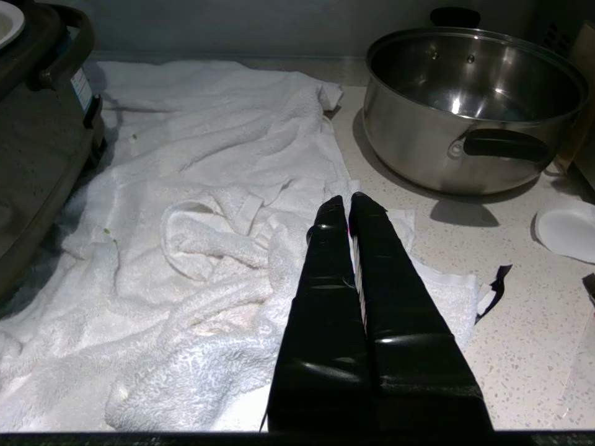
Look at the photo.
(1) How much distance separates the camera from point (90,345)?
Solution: Point (90,345) has a depth from the camera of 31.8 cm.
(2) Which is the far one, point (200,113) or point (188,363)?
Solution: Comparing how far point (200,113) and point (188,363) are from the camera, the farther is point (200,113).
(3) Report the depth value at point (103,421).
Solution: From where the picture was taken, point (103,421) is about 27.5 cm away.
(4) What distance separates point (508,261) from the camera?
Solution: The camera sees point (508,261) at a depth of 37.2 cm.
